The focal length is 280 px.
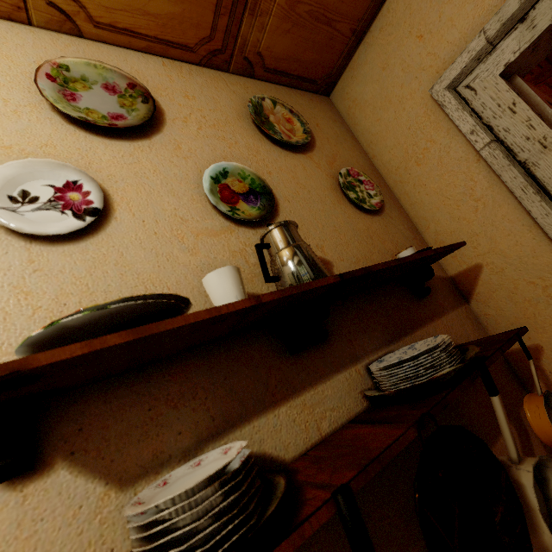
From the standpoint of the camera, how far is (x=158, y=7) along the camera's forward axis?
118 centimetres

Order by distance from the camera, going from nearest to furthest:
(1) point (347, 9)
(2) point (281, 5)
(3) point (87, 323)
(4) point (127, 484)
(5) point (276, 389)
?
(3) point (87, 323) < (4) point (127, 484) < (5) point (276, 389) < (2) point (281, 5) < (1) point (347, 9)

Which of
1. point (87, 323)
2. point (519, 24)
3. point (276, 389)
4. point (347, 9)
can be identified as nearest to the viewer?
point (87, 323)

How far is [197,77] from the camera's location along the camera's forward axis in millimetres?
1392

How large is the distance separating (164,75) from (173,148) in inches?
18.9

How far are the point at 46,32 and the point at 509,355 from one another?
2492mm

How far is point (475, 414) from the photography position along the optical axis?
1125mm

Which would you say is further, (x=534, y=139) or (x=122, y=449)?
(x=534, y=139)

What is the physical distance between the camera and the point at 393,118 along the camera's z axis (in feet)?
5.31

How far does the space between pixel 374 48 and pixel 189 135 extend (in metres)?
1.30

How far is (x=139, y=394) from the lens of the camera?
2.20 ft

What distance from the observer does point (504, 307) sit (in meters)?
1.35

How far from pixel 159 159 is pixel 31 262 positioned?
1.81 ft

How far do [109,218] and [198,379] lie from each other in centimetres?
55

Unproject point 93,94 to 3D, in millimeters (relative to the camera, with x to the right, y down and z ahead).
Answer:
(-680, -677, 1029)

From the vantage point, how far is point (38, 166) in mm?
799

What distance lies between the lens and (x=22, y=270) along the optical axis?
687 mm

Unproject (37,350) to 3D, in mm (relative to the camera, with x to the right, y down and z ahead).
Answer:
(-401, 126, 464)

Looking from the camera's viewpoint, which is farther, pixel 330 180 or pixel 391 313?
pixel 330 180

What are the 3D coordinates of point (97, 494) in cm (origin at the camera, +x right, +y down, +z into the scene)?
(-36, 45, 56)

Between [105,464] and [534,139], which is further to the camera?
[534,139]

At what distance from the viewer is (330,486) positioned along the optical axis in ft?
1.72

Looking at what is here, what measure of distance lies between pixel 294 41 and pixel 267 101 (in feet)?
1.24
